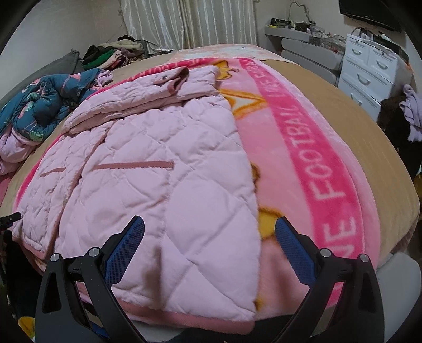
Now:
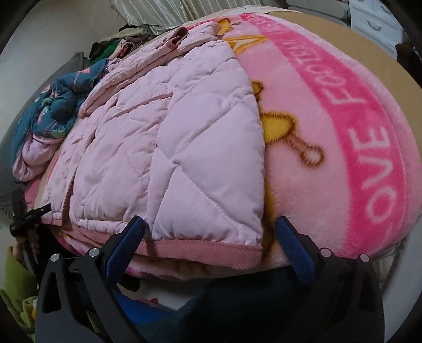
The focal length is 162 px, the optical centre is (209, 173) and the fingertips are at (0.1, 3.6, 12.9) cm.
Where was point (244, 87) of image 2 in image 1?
[249, 186]
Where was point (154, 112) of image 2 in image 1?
[158, 187]
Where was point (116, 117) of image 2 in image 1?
[109, 169]
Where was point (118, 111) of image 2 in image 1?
[110, 158]
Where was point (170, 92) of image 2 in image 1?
[170, 159]
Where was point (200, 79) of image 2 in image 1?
[203, 155]
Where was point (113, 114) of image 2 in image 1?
[104, 160]
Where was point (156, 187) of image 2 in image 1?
[172, 277]
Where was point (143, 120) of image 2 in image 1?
[147, 194]
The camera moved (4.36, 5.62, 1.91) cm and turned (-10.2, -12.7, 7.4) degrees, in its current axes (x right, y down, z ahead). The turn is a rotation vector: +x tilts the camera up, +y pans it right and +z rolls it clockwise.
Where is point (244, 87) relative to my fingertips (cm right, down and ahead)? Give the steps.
Match in image 1: (249, 186)
Lens distortion: too large to triangulate
Depth by eye ≈ 13.4 cm
Right of the camera ≈ 3.3 cm
Down from the camera ≈ -8.0 cm
Offset = (right, down, depth) - fingertips = (3.3, -8.0, 13.4) - (0.1, 3.6, 12.9) = (3.2, -11.6, 0.5) cm
Between the fingers? no
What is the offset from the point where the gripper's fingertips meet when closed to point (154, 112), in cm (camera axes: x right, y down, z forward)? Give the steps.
Match in image 1: (158, 187)
Lens distortion: too large to triangulate
Depth by eye ≈ 16.5 cm
Right of the camera ≈ -6.2 cm
Down from the camera ≈ -6.9 cm
Offset = (right, down, depth) - fingertips = (-6.2, -6.9, 16.5) - (0.1, 3.6, 12.9) = (-6.3, -10.5, 3.6) cm
Between the fingers? no
